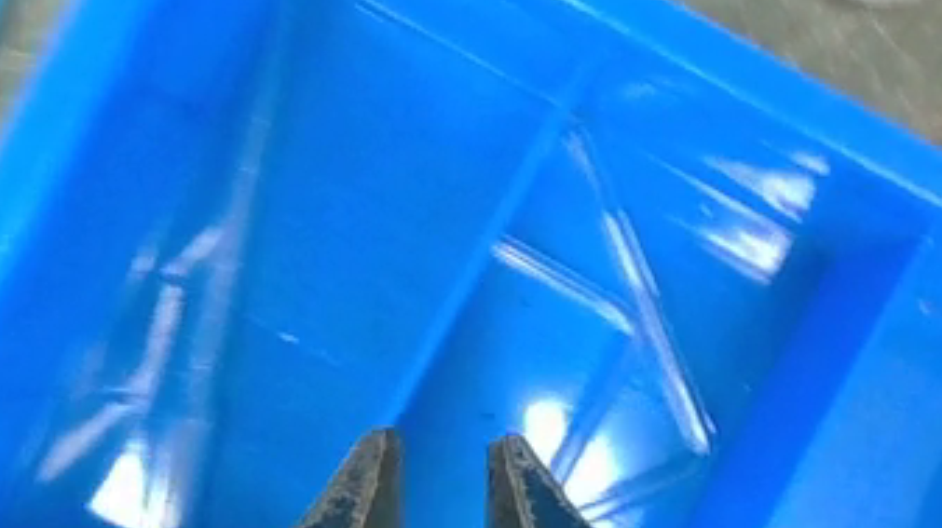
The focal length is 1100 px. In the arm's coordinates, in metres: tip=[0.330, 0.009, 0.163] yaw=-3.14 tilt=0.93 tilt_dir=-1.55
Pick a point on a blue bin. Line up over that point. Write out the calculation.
Blue bin: pixel (359, 157)
Spot straight below the gripper: (453, 421)
Offset right in the image ≈ -0.025 m
Offset up in the image ≈ 0.070 m
Image right, in the arm's axes = (cos(yaw), sin(yaw)) = (cos(-3.14), sin(-3.14)) = (-1.000, -0.002)
Image up, in the arm's axes = (-sin(yaw), cos(yaw)) = (0.002, -1.000)
Move = offset right × image right + offset up × image up = -0.025 × (-1.000, -0.002) + 0.070 × (0.002, -1.000) = (0.025, -0.070) m
New position = tip + move = (0.330, 0.009) + (0.025, -0.070) = (0.355, -0.061) m
Distance to move = √(0.025² + (-0.070)²) = 0.074 m
Lined up to begin with (within 0.02 m)? 0.074 ≥ 0.02, so no
